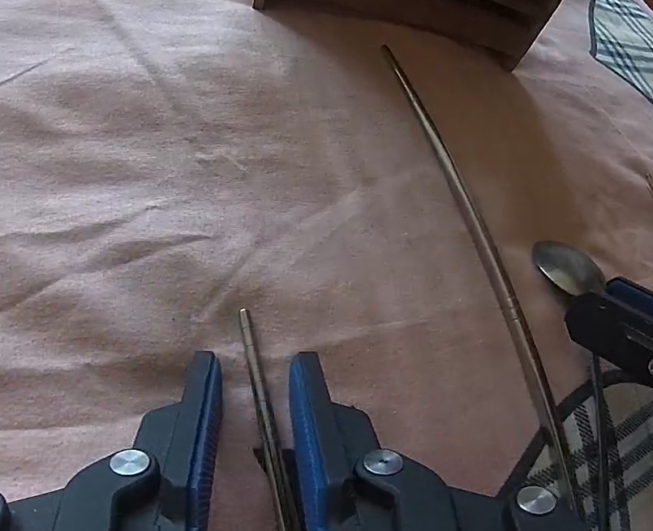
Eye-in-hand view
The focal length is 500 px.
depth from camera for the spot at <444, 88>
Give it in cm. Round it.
22 centimeters.

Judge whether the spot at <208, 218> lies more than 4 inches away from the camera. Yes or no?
Yes.

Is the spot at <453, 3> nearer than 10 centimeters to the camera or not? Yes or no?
No.

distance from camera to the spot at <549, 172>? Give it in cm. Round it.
21 centimeters.

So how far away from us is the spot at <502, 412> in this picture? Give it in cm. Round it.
15 centimeters.

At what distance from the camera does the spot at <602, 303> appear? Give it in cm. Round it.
15 centimeters.

